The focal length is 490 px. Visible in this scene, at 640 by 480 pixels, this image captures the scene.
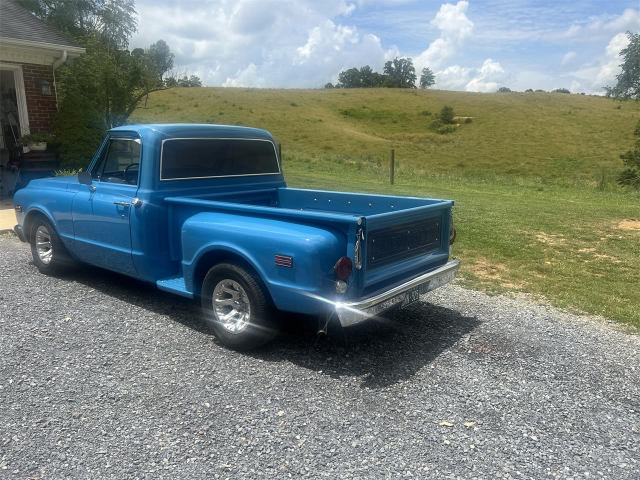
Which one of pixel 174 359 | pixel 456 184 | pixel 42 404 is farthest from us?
pixel 456 184

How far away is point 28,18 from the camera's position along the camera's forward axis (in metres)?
12.7

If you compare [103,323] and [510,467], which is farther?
[103,323]

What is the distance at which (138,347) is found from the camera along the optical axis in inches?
168

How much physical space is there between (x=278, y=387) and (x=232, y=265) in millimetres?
1039

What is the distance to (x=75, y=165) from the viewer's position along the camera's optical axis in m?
11.8

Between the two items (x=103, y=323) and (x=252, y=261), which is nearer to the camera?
(x=252, y=261)

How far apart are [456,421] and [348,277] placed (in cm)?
119

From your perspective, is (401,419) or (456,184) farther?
(456,184)

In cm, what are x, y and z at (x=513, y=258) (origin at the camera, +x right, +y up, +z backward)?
(288, -27, -738)

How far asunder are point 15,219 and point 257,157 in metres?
6.21

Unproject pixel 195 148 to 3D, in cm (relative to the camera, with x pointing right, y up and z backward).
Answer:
(-126, 93, -502)

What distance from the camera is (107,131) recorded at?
528 cm

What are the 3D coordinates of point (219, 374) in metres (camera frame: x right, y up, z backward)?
(-0.78, -1.03, -3.81)

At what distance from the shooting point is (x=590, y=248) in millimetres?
7949

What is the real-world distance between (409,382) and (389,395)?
10.2 inches

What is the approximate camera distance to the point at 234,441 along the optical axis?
2990 mm

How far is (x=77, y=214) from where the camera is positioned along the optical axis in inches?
213

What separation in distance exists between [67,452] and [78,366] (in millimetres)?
1155

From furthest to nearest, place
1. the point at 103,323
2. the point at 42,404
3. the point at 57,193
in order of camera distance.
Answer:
the point at 57,193
the point at 103,323
the point at 42,404

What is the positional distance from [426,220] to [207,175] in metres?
2.30

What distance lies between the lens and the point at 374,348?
4328mm

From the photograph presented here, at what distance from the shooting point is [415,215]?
4.23 m
